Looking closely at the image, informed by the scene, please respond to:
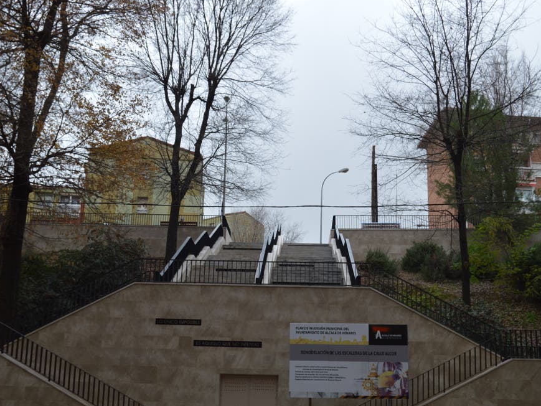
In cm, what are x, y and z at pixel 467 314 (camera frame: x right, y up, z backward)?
(570, -323, -1840)

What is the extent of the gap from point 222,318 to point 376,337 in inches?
187

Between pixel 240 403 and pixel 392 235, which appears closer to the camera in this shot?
pixel 240 403

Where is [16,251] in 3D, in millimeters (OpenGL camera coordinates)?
(-7829, -1488, -19522)

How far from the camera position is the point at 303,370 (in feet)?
54.2

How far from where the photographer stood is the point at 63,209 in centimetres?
2365

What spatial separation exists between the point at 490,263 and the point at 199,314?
13791 millimetres

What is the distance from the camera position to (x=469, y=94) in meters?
23.8

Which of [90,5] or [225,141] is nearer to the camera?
[90,5]

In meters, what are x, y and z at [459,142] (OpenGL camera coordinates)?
(7.00, 2.23, -23.70)

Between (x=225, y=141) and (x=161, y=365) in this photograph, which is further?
(x=225, y=141)

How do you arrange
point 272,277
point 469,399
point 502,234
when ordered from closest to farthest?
point 469,399
point 272,277
point 502,234

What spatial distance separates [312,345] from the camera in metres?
16.7

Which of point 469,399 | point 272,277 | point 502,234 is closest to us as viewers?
point 469,399

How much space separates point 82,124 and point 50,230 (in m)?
12.4

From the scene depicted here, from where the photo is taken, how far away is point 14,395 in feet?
56.9

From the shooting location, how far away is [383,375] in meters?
16.4

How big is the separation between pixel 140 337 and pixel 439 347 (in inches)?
343

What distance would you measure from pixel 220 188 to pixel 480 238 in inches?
456

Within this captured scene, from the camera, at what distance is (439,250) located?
91.4 feet

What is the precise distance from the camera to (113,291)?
19.1 m

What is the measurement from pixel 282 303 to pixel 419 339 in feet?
13.4

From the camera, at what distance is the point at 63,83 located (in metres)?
19.8
